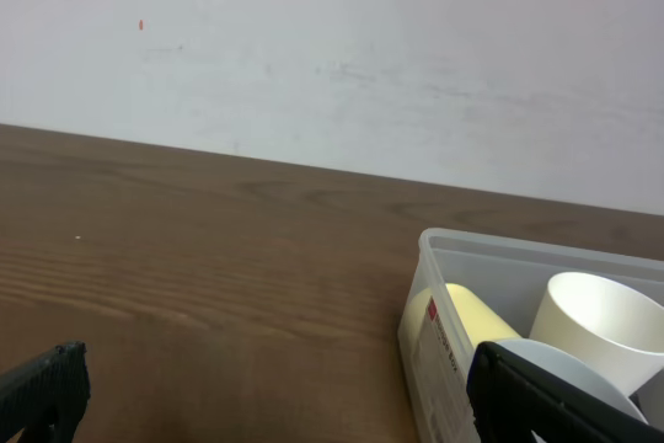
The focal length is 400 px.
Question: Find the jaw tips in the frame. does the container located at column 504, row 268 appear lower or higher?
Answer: Higher.

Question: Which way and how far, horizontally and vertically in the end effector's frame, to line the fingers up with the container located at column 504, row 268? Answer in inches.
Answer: Right: 6.9 inches and down: 3.6 inches.

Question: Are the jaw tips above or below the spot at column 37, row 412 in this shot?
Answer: Above.

